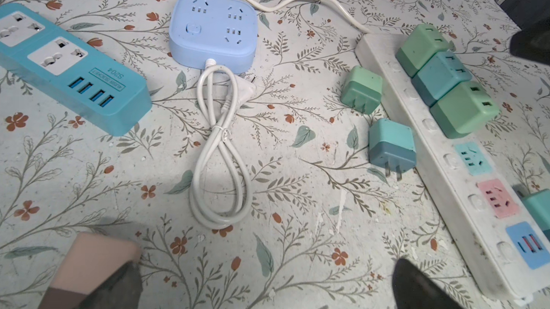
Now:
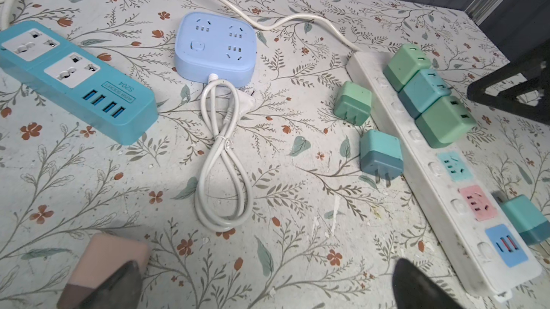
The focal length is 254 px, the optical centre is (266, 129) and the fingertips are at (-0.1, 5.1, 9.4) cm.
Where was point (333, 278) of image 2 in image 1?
[338, 278]
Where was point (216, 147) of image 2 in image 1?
[213, 138]
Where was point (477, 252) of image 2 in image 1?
[496, 253]
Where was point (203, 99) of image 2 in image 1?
[199, 87]
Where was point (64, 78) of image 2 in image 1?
[48, 65]
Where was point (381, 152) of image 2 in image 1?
[391, 143]
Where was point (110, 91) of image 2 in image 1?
[98, 78]
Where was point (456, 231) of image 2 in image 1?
[473, 230]
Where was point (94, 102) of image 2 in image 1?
[81, 90]
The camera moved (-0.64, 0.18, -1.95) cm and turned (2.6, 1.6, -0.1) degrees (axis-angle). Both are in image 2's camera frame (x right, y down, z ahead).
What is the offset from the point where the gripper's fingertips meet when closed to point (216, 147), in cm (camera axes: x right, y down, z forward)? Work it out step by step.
Match in image 1: (213, 138)
Lens distortion: small
With the camera's turn undone = (213, 138) rotated by (-2.6, -1.6, 0.1) degrees = (205, 150)
Parallax in x = 205 − 216 = -11 px
Pixels from centre = 205 − 266 = -61 px
Depth = (focal length × move right − pixels from centre × move ahead) ÷ parallax = (254 × (-0.64) − (-61) × (-1.95)) ÷ (-11) = (-162.56 − 118.95) ÷ (-11) = -281.51 ÷ (-11) = 25.6 cm
Right of the camera = (x − centre x) × depth ÷ focal length = (216 − 266) × 25.6 ÷ 254 = -5.0 cm
Down from the camera = (y − centre y) × depth ÷ focal length = (147 − 129) × 25.6 ÷ 254 = 1.8 cm
Offset = (right, down, depth) − fingertips = (-5.0, 1.8, 25.6) − (-0.1, 5.1, 9.4) = (-4.9, -3.3, 16.2) cm
Between the fingers? no
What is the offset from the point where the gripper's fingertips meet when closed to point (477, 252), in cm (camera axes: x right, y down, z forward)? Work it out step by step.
Match in image 1: (496, 253)
Lens distortion: small
With the camera's turn undone = (496, 253) rotated by (-2.6, -1.6, 0.1) degrees = (488, 265)
Parallax in y = 265 − 252 = 13 px
Pixels from centre = 265 − 129 = 136 px
Depth = (focal length × move down − pixels from centre × move ahead) ÷ parallax = (254 × 0.18 − 136 × (-1.95)) ÷ 13 = (45.72 − (-265.2)) ÷ 13 = 310.92 ÷ 13 = 23.9 cm
Right of the camera ≈ 19.9 cm
Down from the camera ≈ 10.9 cm
Offset = (right, down, depth) − fingertips = (19.9, 10.9, 23.9) − (-0.1, 5.1, 9.4) = (20.0, 5.8, 14.5) cm
Between the fingers? no
